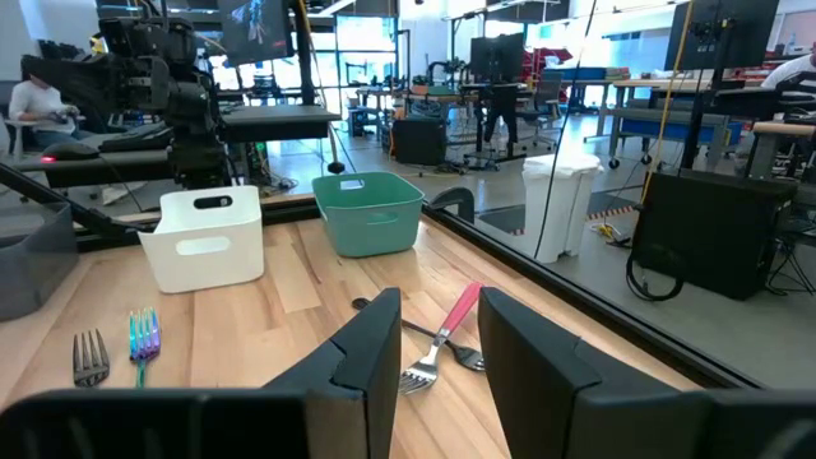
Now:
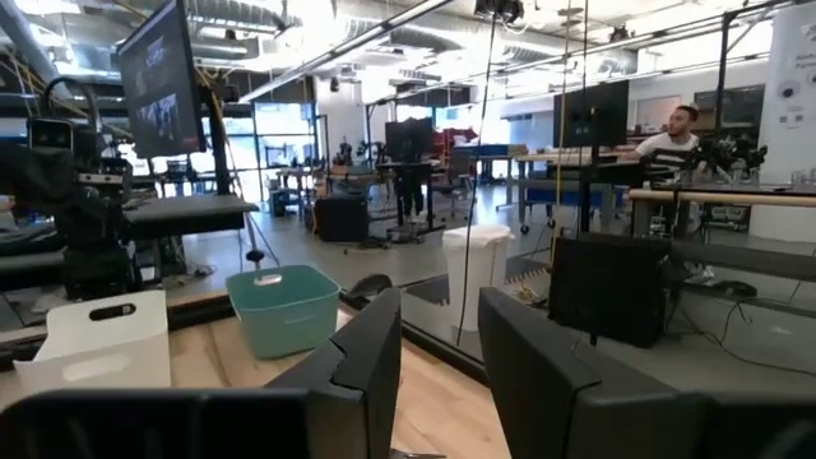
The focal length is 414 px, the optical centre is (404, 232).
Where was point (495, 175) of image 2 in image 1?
[587, 103]
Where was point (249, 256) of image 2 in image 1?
[330, 168]
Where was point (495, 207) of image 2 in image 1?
[583, 138]
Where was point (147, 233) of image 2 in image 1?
[238, 139]
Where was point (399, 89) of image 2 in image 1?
[489, 2]
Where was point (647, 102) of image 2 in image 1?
[797, 16]
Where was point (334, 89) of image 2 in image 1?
[419, 2]
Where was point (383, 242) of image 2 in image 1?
[459, 168]
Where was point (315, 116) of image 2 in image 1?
[397, 31]
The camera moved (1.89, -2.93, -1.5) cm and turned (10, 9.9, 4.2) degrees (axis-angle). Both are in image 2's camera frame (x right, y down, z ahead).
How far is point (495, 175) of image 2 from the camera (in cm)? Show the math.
In image 1: (587, 103)
Lens distortion: small
With the camera's turn undone = (587, 103) rotated by (-10, -9.9, -4.2) degrees = (495, 175)
Disparity in x = 495 - 495 = 0 px, too small to triangulate
Depth ≈ 565.3 cm
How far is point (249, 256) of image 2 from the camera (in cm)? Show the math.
In image 1: (330, 168)
Lens distortion: small
With the camera's turn undone = (330, 168) rotated by (-10, -9.9, -4.2) degrees = (252, 248)
Disparity in y = 248 - 256 = -8 px, too small to triangulate
Depth ≈ 146.3 cm
